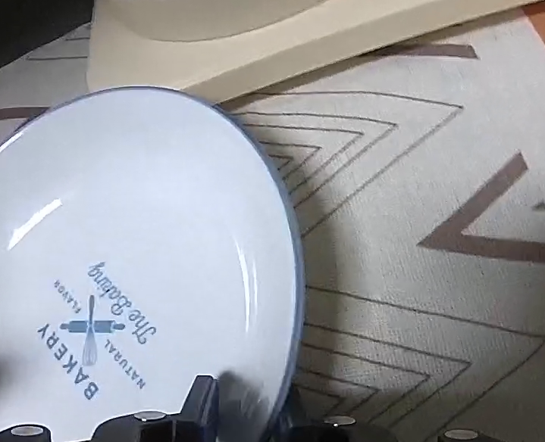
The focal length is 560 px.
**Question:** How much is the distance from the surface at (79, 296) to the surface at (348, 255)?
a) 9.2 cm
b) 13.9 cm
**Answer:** a) 9.2 cm

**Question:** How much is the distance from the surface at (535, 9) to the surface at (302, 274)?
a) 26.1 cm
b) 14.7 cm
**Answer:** b) 14.7 cm

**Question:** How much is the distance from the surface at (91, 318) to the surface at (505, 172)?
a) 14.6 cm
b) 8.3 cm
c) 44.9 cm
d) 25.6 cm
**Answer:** a) 14.6 cm

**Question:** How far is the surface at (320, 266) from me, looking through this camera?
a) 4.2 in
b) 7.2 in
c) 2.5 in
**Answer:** b) 7.2 in

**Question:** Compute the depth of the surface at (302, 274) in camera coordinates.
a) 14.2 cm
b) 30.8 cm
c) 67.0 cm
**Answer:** a) 14.2 cm

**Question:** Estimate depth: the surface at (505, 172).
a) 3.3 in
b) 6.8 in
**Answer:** b) 6.8 in

